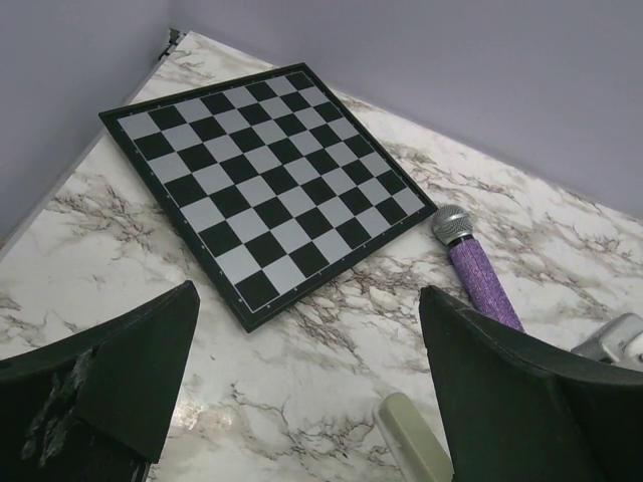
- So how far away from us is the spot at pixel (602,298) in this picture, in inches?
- 23.1 in
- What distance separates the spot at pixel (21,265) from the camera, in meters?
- 0.373 m
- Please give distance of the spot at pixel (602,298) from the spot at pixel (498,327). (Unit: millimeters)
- 617 mm
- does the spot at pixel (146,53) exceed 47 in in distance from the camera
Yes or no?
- no
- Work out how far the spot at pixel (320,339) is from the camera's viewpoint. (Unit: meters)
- 0.425 m
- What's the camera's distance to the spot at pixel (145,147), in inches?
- 17.9 in
